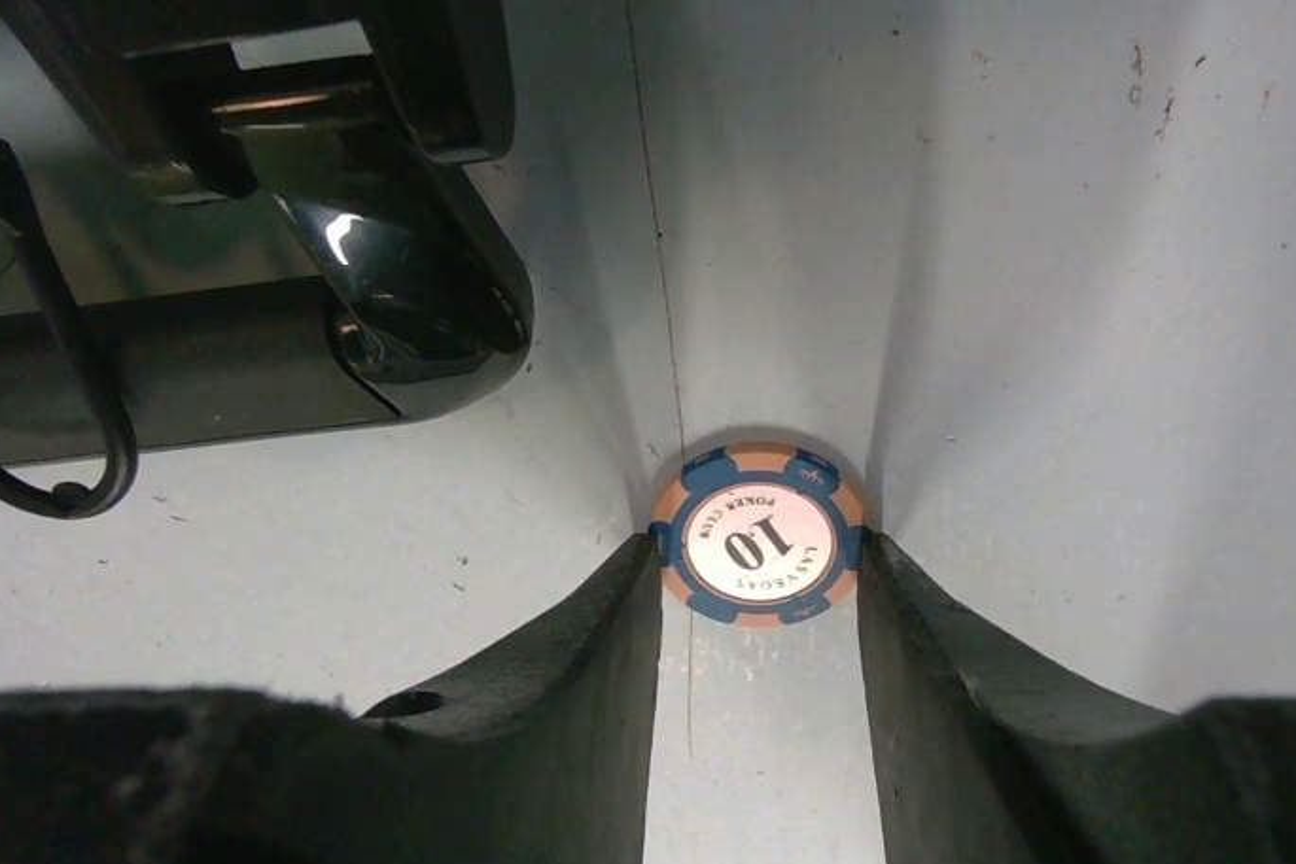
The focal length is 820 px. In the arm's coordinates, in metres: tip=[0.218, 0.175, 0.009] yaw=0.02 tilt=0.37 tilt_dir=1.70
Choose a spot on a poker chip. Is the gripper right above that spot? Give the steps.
Poker chip: pixel (759, 509)
Where the gripper would land: (760, 550)
Offset right in the picture ~ 0.000 m
Offset up in the picture ~ 0.010 m
Picture right, in the arm's axes = (cos(yaw), sin(yaw)) = (cos(0.02), sin(0.02)) = (1.000, 0.020)
Picture up, in the arm's axes = (-sin(yaw), cos(yaw)) = (-0.020, 1.000)
Move = offset right * picture right + offset up * picture up = 0.000 * (1.000, 0.020) + 0.010 * (-0.020, 1.000) = (0.000, 0.010) m
Goal = tip + move = (0.218, 0.175) + (0.000, 0.010) = (0.218, 0.185) m
Distance to move = sqrt(0.000**2 + 0.010**2) = 0.010 m
Lined up (within 0.02 m)? 0.010 < 0.02, so yes
